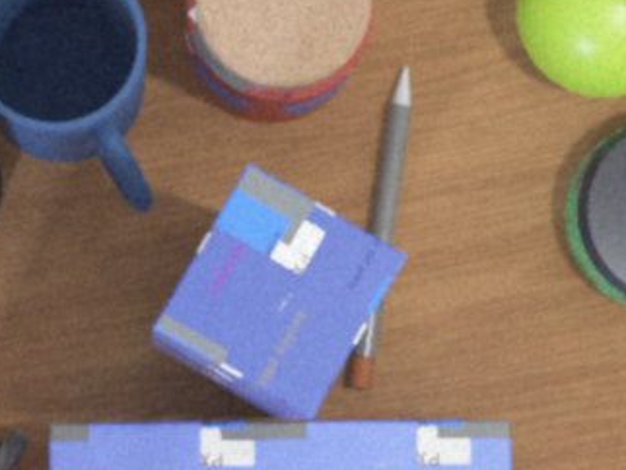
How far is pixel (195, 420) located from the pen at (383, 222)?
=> 12.1 cm
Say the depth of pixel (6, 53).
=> 97.1 cm
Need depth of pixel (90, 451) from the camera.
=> 90.5 cm
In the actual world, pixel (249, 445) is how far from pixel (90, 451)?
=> 6.6 cm
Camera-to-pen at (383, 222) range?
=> 97.2 cm
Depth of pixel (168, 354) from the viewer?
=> 96.5 cm
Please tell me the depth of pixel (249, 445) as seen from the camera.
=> 91.1 cm
